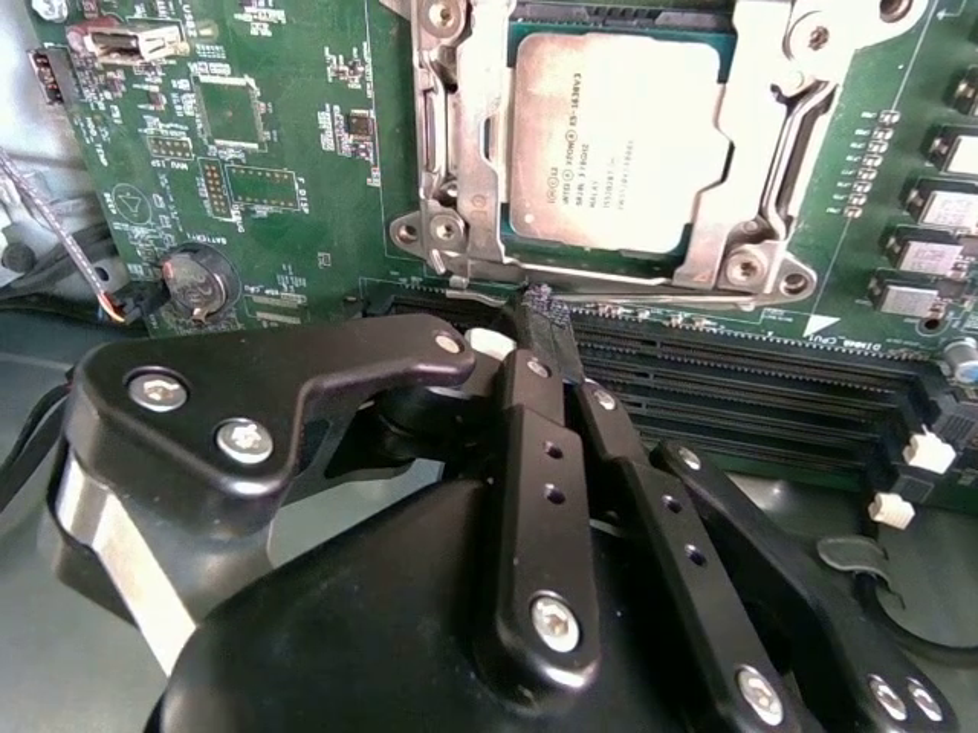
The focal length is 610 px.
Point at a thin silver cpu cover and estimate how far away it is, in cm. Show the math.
Pixel: (619, 145)
Endpoints: (512, 137), (728, 148)
Apparent size = sqrt((728 - 512)^2 + (148 - 137)^2) = 216 px
Physical size ≈ 4.4 cm
Depth = focal length * physical size / apparent size = 610 * 4.4 / 216 = 12.4 cm
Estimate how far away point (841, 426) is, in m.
0.155
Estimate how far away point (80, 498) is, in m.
0.071
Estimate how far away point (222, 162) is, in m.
0.158
